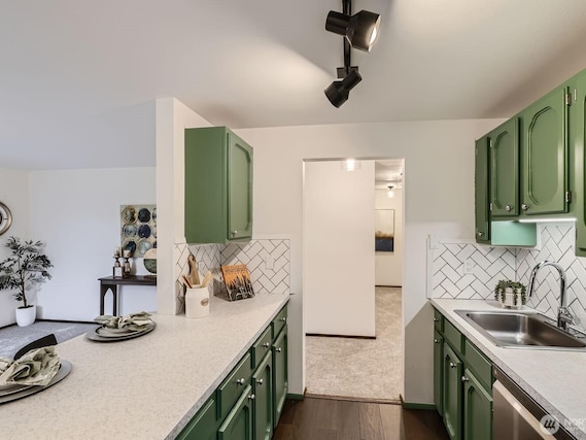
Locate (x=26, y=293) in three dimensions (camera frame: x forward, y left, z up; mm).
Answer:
(4718, 4094, -1128)

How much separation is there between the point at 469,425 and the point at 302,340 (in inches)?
50.6

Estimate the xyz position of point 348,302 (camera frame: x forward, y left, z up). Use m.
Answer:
(3.79, -0.74, -1.08)

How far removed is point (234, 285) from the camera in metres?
2.29

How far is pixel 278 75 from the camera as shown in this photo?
1.61 metres

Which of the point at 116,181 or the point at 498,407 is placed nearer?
the point at 498,407

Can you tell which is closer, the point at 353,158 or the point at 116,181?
the point at 353,158

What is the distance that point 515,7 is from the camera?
105cm

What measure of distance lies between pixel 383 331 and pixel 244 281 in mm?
2541

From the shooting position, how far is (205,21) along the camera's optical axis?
1193 millimetres

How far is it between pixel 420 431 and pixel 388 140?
218 cm

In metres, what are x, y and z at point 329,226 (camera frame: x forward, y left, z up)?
(3.86, -0.49, -0.08)

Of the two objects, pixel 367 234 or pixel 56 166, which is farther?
pixel 56 166

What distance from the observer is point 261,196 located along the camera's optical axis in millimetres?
2532

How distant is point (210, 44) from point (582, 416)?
192 centimetres

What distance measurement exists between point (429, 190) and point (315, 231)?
6.02 feet

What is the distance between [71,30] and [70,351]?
1.37 metres

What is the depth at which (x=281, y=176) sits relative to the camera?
249cm

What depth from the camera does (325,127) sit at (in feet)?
7.96

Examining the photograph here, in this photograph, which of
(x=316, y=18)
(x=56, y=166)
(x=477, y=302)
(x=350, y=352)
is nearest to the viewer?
(x=316, y=18)

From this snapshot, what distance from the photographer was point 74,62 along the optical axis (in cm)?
153

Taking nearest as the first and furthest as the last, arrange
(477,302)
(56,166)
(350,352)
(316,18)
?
(316,18) → (477,302) → (350,352) → (56,166)

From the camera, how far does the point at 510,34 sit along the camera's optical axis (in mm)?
1203
